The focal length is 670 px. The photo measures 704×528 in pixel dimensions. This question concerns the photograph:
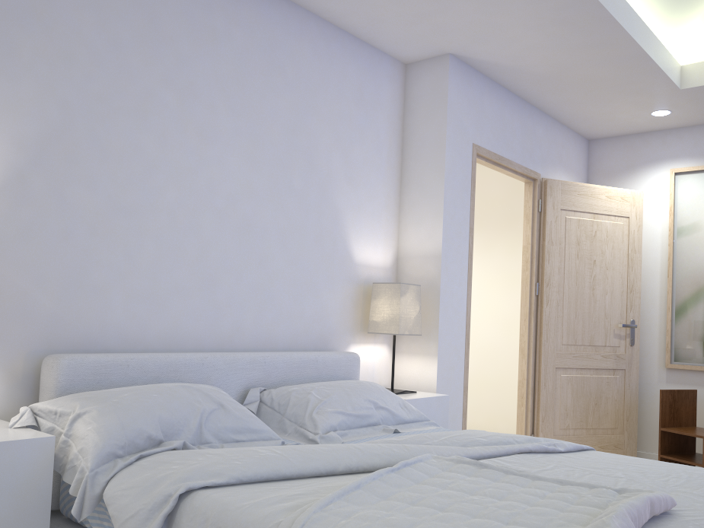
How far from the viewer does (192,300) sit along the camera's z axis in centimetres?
282

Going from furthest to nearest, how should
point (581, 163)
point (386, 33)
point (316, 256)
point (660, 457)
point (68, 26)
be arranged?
point (581, 163), point (660, 457), point (386, 33), point (316, 256), point (68, 26)

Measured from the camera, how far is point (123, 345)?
256 cm

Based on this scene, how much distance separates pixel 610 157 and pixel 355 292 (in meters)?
2.80

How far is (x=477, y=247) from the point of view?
5.99 meters

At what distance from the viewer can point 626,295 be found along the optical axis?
4.88m

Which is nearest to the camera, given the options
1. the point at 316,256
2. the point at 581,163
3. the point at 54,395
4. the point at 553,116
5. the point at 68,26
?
the point at 54,395

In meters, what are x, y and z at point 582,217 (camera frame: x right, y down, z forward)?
(1.63, -0.33, 4.79)

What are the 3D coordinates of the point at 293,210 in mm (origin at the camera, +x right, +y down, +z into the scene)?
(-285, -260, 3284)

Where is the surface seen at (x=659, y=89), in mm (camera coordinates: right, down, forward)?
(1919, -1088, 4255)

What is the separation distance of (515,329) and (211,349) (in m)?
3.44

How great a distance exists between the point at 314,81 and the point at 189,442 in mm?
1991

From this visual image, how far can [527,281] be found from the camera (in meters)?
4.66

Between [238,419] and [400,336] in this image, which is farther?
[400,336]

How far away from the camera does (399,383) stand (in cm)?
384

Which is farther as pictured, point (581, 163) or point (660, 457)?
point (581, 163)

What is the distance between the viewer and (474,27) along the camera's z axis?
3.51 meters

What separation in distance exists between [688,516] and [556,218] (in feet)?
10.6

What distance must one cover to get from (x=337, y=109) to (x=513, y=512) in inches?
98.0

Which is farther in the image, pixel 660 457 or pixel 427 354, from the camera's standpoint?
pixel 660 457

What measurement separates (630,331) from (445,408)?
6.67ft

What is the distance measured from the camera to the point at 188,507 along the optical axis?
1709 mm

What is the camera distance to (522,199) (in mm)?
5760
